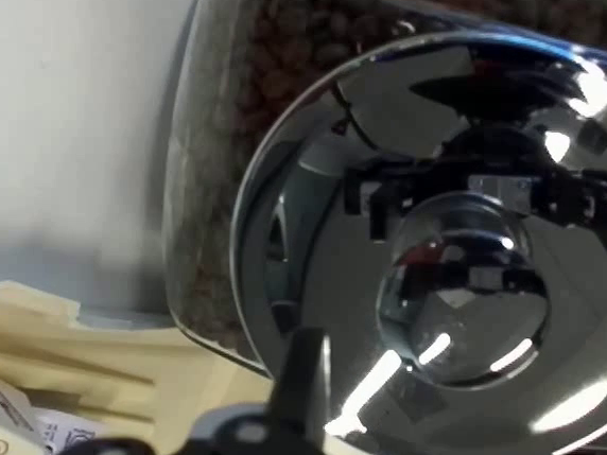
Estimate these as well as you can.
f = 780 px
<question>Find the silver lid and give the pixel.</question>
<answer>(467, 256)</answer>
